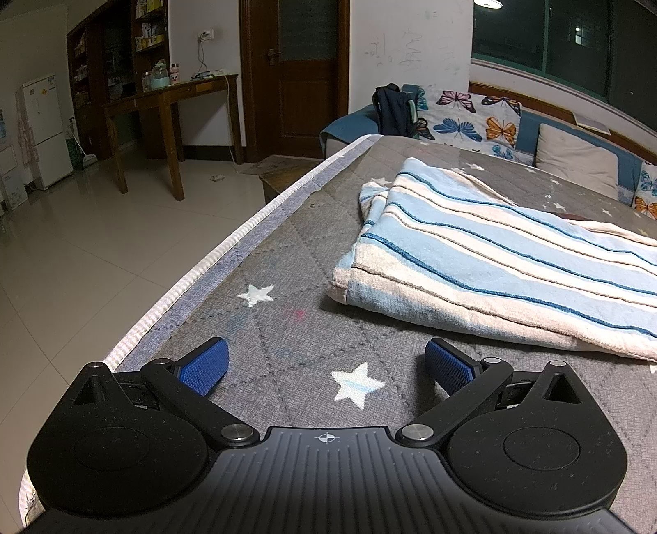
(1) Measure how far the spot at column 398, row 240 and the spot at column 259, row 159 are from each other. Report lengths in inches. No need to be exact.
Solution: 99
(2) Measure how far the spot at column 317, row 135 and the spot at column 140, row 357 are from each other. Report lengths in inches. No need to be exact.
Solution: 97
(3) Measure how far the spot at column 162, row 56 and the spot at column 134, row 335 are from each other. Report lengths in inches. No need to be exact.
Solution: 130
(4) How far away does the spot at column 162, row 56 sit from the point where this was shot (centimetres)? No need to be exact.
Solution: 216
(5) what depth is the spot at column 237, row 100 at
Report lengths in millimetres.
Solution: 2143
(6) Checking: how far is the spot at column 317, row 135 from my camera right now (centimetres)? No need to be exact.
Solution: 234
